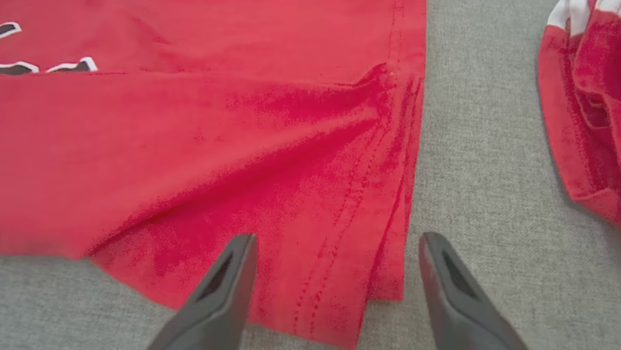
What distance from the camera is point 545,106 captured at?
168 millimetres

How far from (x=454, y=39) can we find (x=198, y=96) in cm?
13.0

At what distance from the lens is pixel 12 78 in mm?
168

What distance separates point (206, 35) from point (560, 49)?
0.170 meters

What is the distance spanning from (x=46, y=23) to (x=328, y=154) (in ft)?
0.575

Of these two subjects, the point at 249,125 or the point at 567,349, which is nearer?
the point at 567,349

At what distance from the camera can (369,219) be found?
0.435 ft

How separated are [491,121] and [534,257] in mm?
62

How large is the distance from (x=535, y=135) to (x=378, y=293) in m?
0.096

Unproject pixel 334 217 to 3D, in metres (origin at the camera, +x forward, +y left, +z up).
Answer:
(0.136, -0.008, -0.014)

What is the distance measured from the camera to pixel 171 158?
0.481ft

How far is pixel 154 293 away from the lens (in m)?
0.131

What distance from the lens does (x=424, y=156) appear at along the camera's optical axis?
15.6cm

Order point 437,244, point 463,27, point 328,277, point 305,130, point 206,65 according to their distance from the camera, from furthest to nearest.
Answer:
point 463,27, point 206,65, point 305,130, point 328,277, point 437,244

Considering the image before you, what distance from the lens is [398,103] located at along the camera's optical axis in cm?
15.3

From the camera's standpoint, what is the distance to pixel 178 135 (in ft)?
0.493

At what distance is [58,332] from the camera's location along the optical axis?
0.425 ft

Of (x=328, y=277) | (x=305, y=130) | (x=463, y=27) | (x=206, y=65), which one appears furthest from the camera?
(x=463, y=27)

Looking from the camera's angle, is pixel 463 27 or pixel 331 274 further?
pixel 463 27

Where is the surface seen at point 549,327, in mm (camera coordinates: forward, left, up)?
(116, -73, -46)

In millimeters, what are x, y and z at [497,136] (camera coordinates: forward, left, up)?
(161, -76, 16)

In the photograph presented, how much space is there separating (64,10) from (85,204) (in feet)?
0.466

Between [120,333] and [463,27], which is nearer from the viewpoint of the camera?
[120,333]
